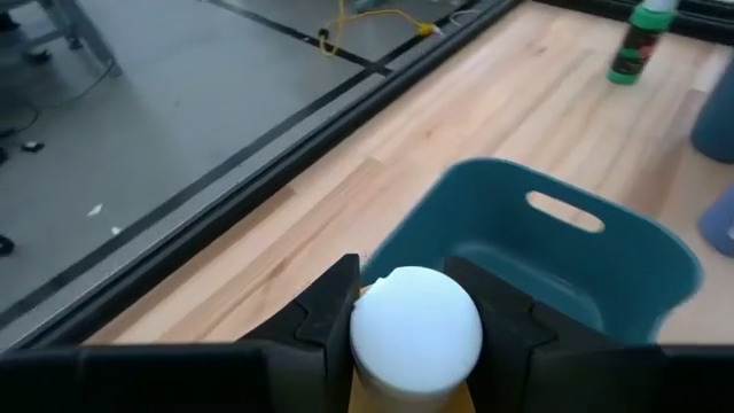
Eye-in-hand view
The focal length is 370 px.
Operator: Give me the width of the white cap at [416, 322], please.
Robot: approx. 25 mm
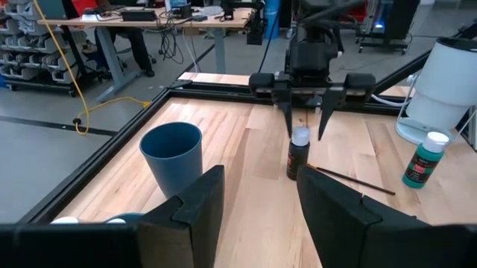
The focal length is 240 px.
Operator: Give me the width of the dark paint bottle at [299, 149], please.
Robot: approx. 33 mm
